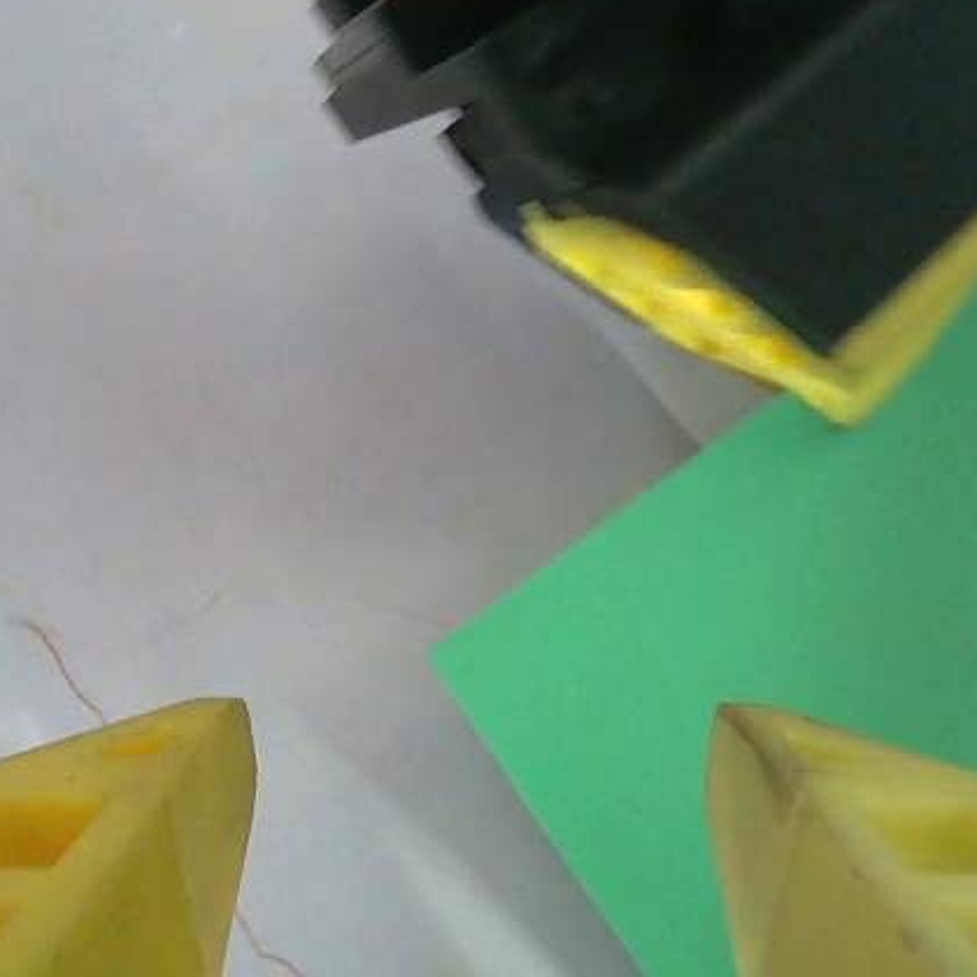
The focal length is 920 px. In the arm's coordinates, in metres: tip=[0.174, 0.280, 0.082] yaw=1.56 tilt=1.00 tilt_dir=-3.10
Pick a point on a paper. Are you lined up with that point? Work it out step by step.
Paper: pixel (854, 594)
Where the gripper would land if it went straight down: (516, 826)
Gap right in the picture ~ 0.057 m
Gap up in the picture ~ 0.032 m
Picture right, in the arm's axes = (cos(yaw), sin(yaw)) = (cos(1.56), sin(1.56)) = (0.011, 1.000)
Picture up, in the arm's axes = (-sin(yaw), cos(yaw)) = (-1.000, 0.011)
Move = gap right * picture right + gap up * picture up = 0.057 * (0.011, 1.000) + 0.032 * (-1.000, 0.011) = (-0.031, 0.057) m
Target = tip + move = (0.174, 0.280) + (-0.031, 0.057) = (0.143, 0.337) m
Distance to move = sqrt((-0.031)**2 + 0.057**2) = 0.065 m
Lined up (within 0.02 m)? 0.065 >= 0.02, so no
